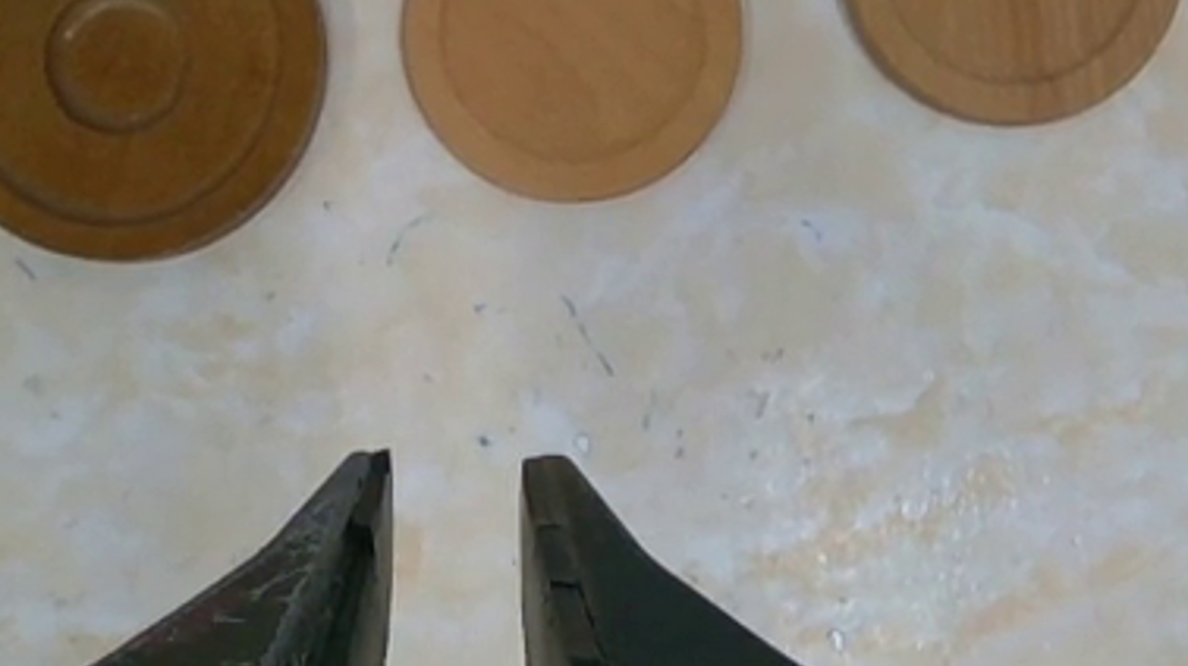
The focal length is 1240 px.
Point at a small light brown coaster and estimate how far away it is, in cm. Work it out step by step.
Location: (573, 26)
Opposite edges: (403, 32), (740, 32)
Span in the image = 740 − 403 = 337 px
Physical span ≈ 8.8 cm
Distance = focal length × physical span / span in the image = 1240 × 8.8 / 337 = 32.4 cm
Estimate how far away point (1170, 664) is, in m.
0.320
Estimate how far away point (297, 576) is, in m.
0.103
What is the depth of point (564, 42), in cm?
32.4
